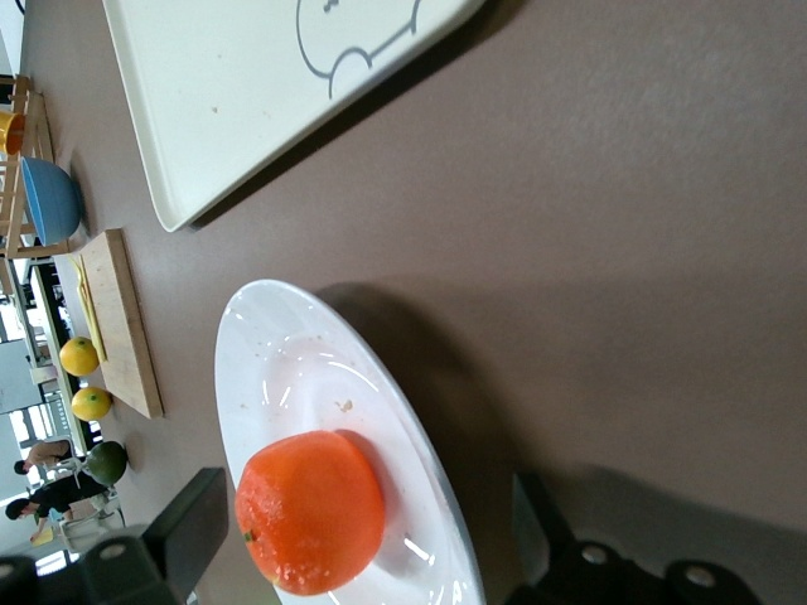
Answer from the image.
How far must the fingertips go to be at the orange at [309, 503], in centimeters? Approx. 6 centimeters
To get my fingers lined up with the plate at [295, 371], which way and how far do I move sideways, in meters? 0.05 meters left
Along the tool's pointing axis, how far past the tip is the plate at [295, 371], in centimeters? Approx. 11 centimeters
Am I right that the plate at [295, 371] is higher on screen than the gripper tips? Yes
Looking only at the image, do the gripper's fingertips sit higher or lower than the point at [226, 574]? Higher
